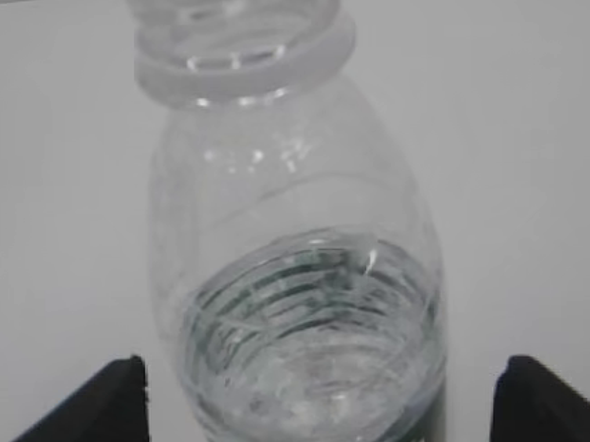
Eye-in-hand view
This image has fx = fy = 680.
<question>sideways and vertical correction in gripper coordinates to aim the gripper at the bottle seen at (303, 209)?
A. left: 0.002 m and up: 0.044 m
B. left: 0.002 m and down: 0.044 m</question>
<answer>B.</answer>
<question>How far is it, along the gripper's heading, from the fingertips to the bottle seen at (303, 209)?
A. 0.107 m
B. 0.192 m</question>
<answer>B.</answer>
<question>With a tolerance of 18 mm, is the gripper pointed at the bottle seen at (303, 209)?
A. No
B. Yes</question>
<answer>A.</answer>
